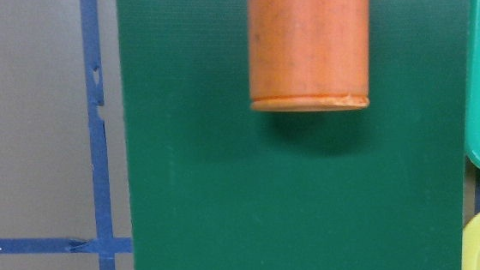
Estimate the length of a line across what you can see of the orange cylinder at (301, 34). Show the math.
True span ~ 4.4 cm
Endpoints: (249, 34), (368, 34)
Span in pixels = 368 - 249 = 119 px
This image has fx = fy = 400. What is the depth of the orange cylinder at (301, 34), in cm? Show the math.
Distance = focal length * true span / span in pixels = 400 * 4.4 / 119 = 14.8 cm
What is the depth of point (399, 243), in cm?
18.1
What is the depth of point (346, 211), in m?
0.179
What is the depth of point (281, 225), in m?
0.180
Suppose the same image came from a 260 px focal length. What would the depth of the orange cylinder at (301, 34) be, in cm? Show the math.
Distance = focal length * true span / span in pixels = 260 * 4.4 / 119 = 9.6 cm
